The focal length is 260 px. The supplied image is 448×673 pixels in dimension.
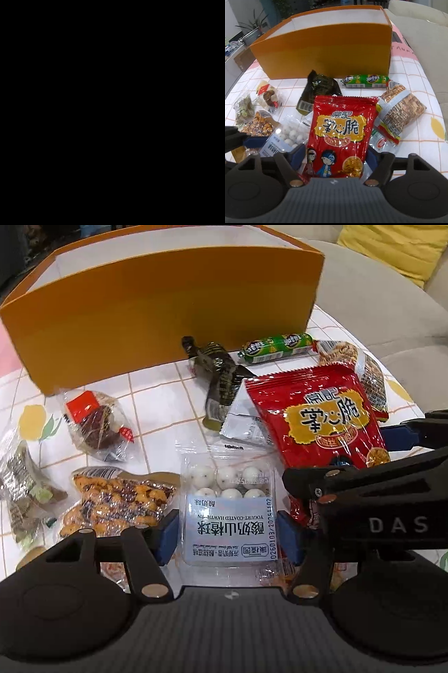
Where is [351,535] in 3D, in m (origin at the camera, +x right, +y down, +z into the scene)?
(0.043, 0.029, 0.076)

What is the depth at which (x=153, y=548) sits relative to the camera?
95 millimetres

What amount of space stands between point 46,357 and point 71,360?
0.084 feet

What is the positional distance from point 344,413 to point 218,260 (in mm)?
150

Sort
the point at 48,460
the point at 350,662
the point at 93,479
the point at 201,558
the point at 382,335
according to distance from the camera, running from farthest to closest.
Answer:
the point at 382,335 → the point at 48,460 → the point at 93,479 → the point at 201,558 → the point at 350,662

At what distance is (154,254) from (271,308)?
12.1 cm

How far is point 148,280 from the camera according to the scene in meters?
0.16

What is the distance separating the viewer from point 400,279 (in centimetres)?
53.3

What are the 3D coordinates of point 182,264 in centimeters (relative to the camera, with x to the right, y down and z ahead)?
(-3.2, -14.0, 15.7)

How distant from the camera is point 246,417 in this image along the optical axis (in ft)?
0.57

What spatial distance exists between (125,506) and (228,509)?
0.06 meters

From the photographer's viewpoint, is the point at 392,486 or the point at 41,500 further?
the point at 41,500

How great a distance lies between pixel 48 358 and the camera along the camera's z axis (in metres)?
0.18

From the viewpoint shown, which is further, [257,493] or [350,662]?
[257,493]

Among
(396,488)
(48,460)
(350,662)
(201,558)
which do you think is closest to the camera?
(350,662)

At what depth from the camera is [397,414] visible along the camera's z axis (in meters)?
0.23

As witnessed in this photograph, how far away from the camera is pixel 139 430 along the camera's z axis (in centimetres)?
20.5

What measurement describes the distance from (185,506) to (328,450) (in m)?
0.09

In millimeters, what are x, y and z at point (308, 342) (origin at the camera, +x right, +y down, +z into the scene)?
(86, -111, 240)

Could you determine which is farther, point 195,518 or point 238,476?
point 238,476

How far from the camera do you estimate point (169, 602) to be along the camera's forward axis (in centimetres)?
5.7

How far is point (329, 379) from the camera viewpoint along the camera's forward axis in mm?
163

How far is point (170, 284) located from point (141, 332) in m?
0.05
